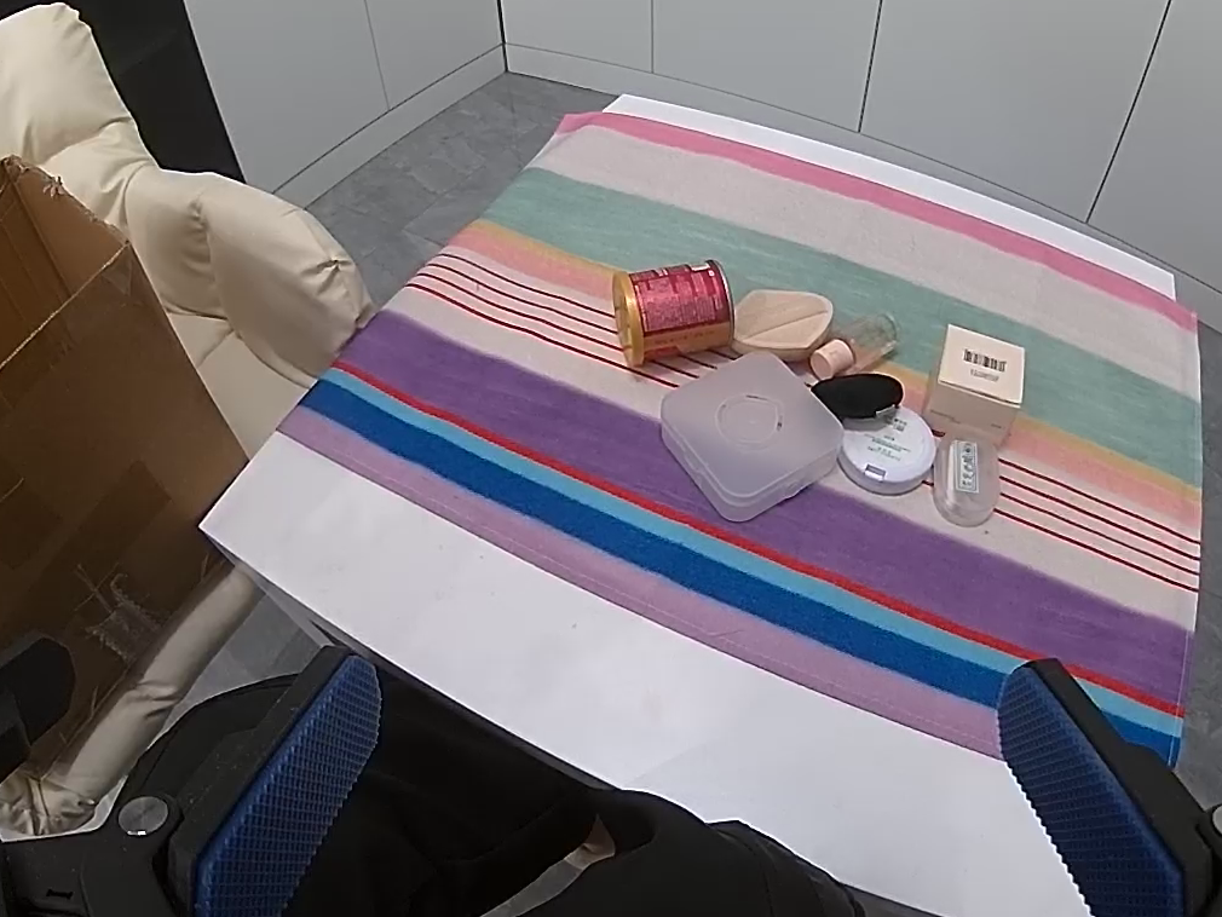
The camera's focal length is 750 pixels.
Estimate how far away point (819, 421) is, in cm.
40.2
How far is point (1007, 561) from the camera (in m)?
0.381
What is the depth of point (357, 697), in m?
0.099
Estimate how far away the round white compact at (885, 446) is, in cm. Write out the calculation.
Actual span ≈ 4.4 cm
Edge pixels: (876, 421), (902, 493)
Span in pixels = √((902 − 876)² + (493 − 421)²) = 77 px
Depth = focal length × actual span ÷ span in pixels = 750 × 4.4 ÷ 77 = 42.9 cm
